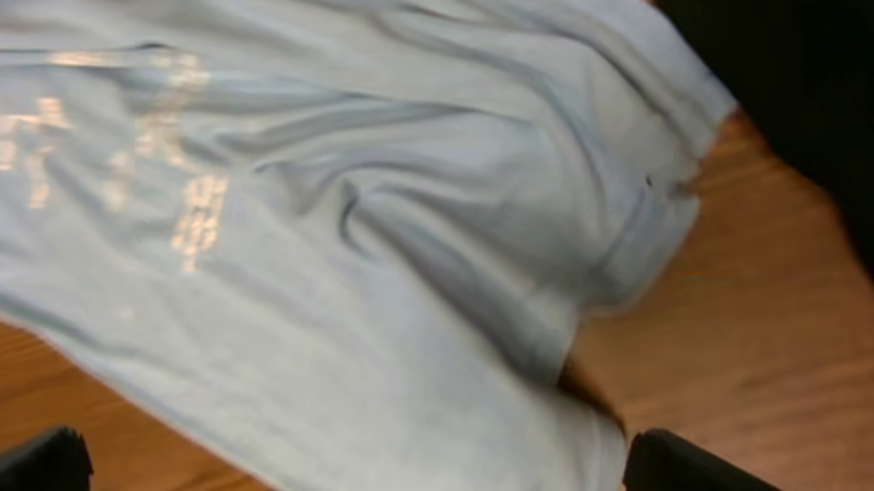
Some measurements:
Input: If I want the jaws centered on the black garment at (796, 4) vertically in the wrist view, how far up or down do I go?
Output: Up: 66 millimeters.
Input: In order to align with the black garment at (796, 4), should the arm translate left or right?
Output: Right.
Input: Give me the depth of the black garment at (796, 4).
Output: Roughly 204 millimeters.
